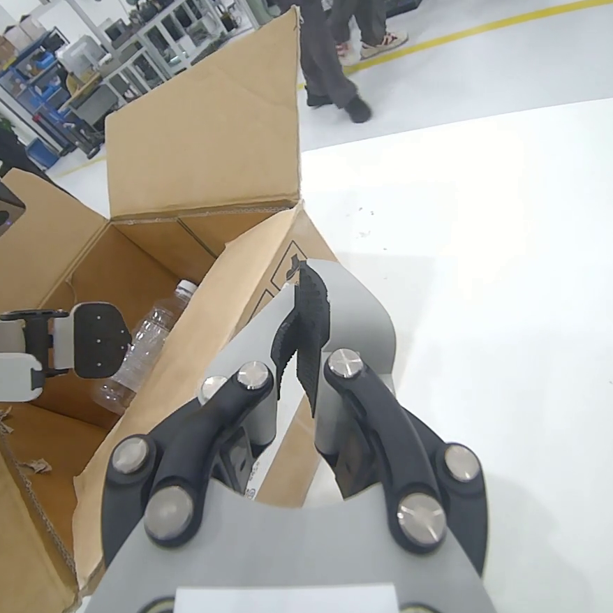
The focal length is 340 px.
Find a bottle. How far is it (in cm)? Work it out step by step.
Pixel: (115, 392)
Opposite edges: (105, 407), (187, 281)
Size in pixels = √((187 - 105)² + (407 - 281)²) = 150 px
Real size ≈ 18.1 cm
Depth = focal length × real size / size in pixels = 340 × 18.1 / 150 = 41.0 cm
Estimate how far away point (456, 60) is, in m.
1.650
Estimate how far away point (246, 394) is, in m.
0.078
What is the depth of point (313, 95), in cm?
202.3
